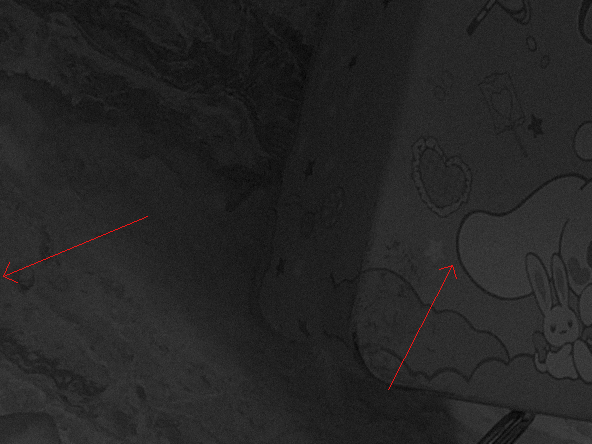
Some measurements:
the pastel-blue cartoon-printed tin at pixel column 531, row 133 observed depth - 150 millimetres
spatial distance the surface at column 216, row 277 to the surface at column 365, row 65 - 82 millimetres
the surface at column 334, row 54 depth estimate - 186 millimetres
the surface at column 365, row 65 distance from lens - 160 millimetres
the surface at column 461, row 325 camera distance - 138 millimetres
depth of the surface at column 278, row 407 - 198 millimetres
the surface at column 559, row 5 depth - 155 millimetres
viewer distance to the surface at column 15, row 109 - 171 millimetres
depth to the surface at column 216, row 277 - 191 millimetres
